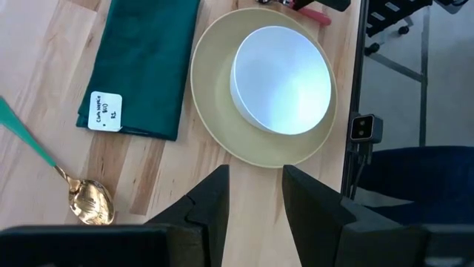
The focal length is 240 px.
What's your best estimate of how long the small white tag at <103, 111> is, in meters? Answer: 0.050m.
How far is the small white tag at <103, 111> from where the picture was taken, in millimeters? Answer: I'd say 297mm.
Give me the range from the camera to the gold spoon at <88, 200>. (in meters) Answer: About 0.279m from the camera.
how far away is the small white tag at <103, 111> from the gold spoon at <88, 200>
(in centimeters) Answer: approx 10.8cm
